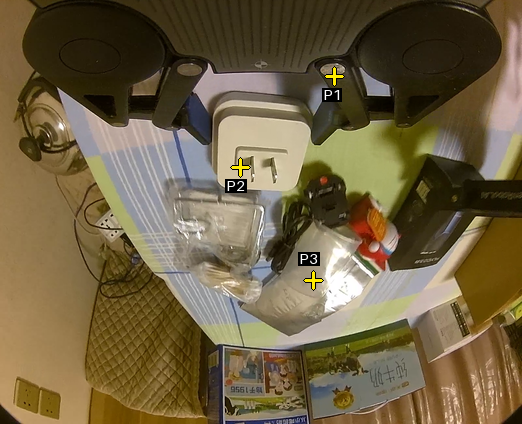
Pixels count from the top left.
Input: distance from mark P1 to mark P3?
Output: Approximately 20.4 cm.
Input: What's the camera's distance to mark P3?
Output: Approximately 22.6 cm.
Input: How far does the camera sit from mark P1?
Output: Approximately 6.0 cm.
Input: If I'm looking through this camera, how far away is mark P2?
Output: Approximately 13.9 cm.
